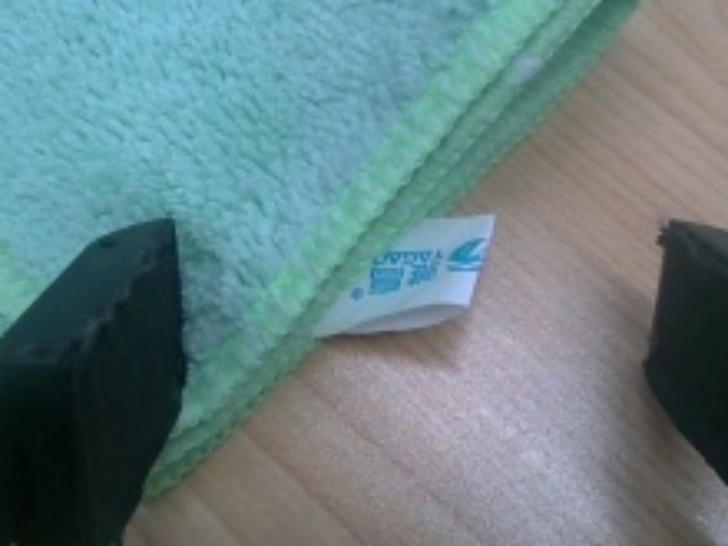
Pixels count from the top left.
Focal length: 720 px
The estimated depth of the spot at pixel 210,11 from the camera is 10.3 cm.
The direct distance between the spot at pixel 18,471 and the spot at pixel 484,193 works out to 8.0 cm.
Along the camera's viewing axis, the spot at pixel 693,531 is 9.7 cm out.
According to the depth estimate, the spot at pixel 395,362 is 10.8 cm from the camera.
